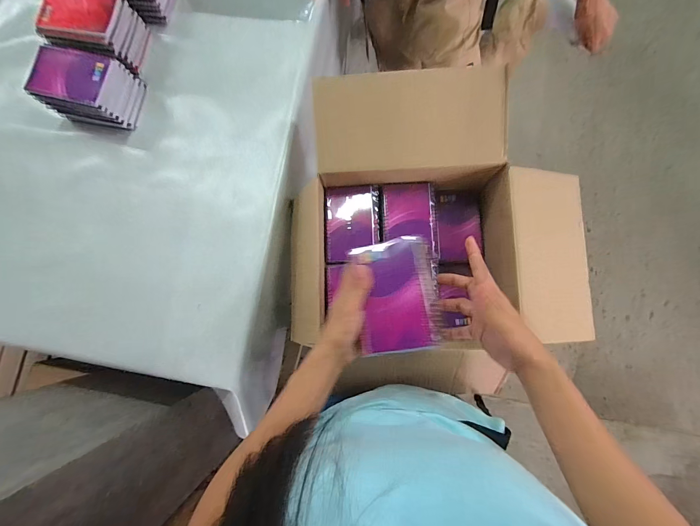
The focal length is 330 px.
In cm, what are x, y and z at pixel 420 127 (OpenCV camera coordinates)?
(11.3, -21.6, 52.3)

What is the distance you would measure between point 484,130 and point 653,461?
188.4cm

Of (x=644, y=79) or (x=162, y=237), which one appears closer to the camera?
(x=162, y=237)

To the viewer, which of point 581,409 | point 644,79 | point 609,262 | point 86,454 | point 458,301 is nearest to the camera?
point 581,409

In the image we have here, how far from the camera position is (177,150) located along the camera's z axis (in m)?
0.609

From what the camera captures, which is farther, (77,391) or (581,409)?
(77,391)

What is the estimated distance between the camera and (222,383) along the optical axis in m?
0.540

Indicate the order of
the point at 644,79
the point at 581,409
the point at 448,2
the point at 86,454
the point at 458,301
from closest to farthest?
the point at 581,409 < the point at 458,301 < the point at 86,454 < the point at 448,2 < the point at 644,79

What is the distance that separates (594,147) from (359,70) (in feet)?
3.687

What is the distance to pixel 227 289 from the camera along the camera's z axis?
21.91 inches

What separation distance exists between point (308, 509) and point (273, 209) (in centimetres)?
47.2

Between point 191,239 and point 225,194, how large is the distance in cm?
9.9

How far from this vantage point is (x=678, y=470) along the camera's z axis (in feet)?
4.842

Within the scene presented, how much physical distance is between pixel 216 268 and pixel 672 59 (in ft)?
7.777

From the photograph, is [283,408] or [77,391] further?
[77,391]

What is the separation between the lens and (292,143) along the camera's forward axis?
1.980 feet

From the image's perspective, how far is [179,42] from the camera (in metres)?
0.645

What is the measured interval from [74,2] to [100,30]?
0.066 meters

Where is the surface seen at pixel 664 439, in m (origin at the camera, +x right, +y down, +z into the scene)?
(1.431, 0.801, 1.485)

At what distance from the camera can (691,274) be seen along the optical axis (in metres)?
1.491

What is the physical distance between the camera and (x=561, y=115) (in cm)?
170.0

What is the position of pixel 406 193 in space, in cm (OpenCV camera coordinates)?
(10.1, -12.3, 58.2)

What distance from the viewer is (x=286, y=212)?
63.1cm
